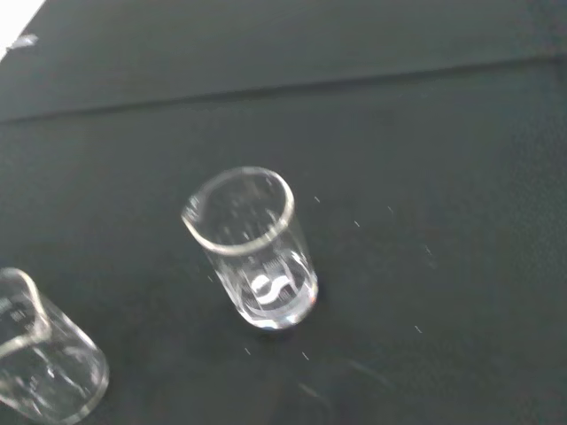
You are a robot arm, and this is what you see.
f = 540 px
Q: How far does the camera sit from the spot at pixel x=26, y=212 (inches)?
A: about 21 in
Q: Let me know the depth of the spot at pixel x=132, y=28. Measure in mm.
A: about 752 mm
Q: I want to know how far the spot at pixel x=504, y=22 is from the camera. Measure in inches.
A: about 23 in
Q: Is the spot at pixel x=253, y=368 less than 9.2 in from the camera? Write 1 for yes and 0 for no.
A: 0
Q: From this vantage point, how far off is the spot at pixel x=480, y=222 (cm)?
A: about 42 cm
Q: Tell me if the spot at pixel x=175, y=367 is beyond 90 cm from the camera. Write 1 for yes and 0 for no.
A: 0
